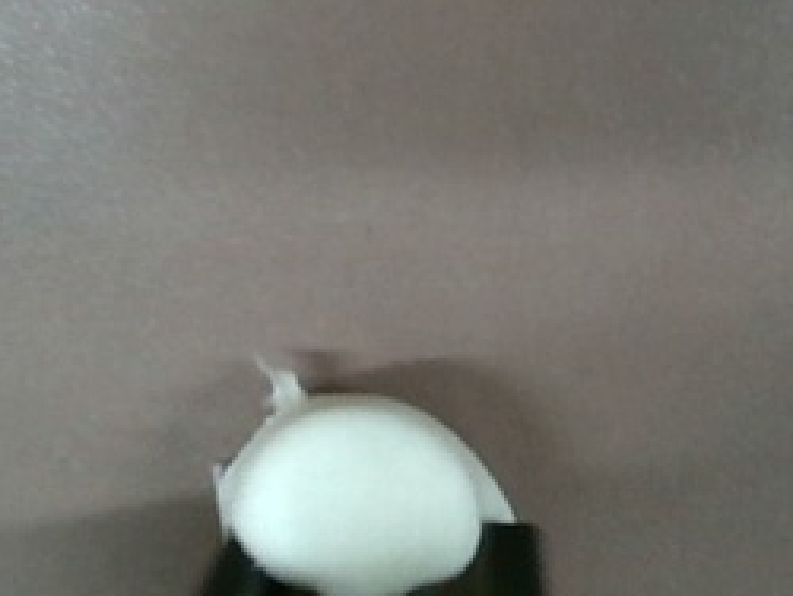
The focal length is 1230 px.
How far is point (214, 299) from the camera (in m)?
0.164
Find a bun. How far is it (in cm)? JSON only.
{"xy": [350, 496], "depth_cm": 14.6}
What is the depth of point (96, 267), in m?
0.162
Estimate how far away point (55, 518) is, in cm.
16.5
